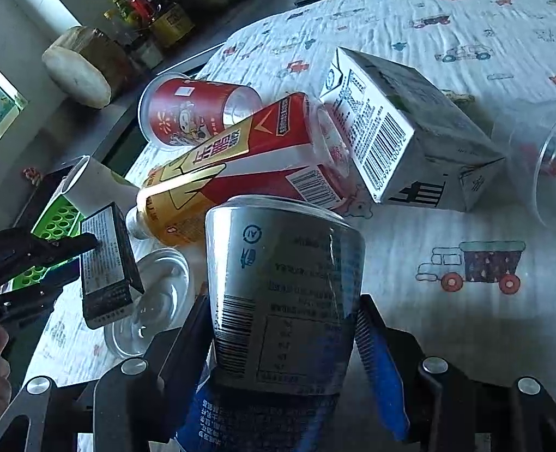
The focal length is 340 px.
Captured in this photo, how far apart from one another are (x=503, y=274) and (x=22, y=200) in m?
1.296

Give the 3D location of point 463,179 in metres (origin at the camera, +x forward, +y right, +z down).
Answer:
(0.145, 0.090, -0.022)

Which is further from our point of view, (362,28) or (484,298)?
(362,28)

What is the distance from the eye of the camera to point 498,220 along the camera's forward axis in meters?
0.151

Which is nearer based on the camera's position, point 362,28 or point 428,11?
point 428,11

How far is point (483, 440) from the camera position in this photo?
0.101m

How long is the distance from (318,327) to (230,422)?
0.042 metres

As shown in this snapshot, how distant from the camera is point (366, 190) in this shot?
209 millimetres

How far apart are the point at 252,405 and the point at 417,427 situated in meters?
0.052

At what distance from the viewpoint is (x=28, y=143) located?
94.0cm

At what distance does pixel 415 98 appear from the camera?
0.150 metres

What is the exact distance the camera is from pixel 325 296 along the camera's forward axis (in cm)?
10.1

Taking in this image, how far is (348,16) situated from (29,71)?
1186mm

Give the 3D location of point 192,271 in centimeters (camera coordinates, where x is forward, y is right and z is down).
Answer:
(23.8, -6.2, 3.3)

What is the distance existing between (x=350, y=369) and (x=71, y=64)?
1.079 meters

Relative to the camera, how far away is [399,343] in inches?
3.53

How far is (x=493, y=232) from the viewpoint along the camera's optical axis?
5.89 inches

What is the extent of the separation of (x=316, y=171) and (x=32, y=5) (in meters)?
1.331

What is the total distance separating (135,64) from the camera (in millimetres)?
860

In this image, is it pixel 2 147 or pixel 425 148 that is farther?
pixel 2 147

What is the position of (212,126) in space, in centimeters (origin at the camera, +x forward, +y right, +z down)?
(28.6, -5.8, -8.8)

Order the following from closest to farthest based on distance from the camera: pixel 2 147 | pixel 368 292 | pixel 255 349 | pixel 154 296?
pixel 255 349, pixel 368 292, pixel 154 296, pixel 2 147

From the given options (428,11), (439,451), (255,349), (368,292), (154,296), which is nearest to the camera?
(439,451)
